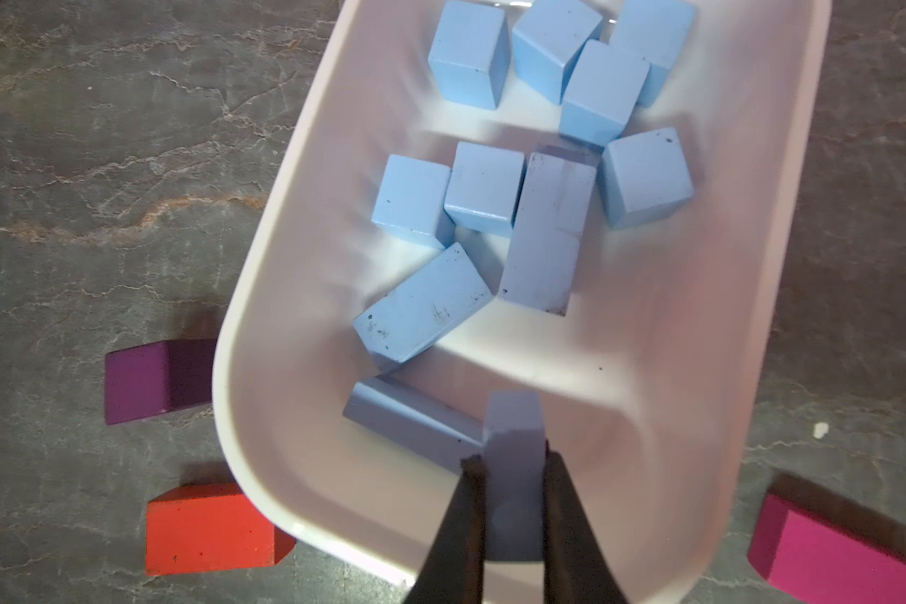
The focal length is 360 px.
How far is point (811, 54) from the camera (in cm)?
11.9
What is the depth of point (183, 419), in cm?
18.4
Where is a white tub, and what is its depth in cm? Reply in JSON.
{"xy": [641, 370], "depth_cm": 16.8}
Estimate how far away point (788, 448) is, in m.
0.162
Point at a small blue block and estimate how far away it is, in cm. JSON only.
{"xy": [609, 74], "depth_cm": 15.7}
